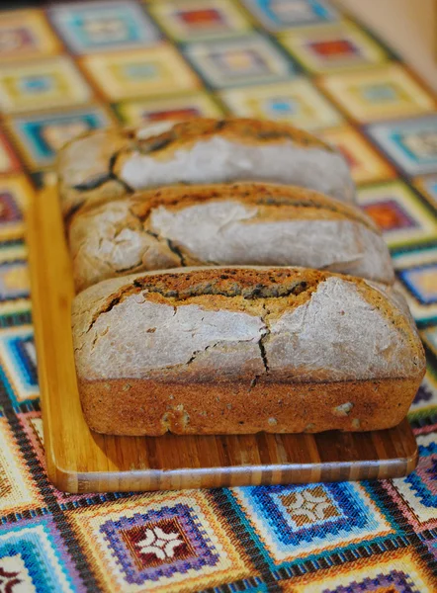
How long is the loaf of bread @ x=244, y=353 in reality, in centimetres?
about 22.5 cm
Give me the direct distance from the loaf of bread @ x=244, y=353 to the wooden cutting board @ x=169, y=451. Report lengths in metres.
about 0.089 m
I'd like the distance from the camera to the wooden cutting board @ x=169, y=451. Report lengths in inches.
about 36.3 in
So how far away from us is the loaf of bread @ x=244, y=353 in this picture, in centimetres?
about 89.0 cm
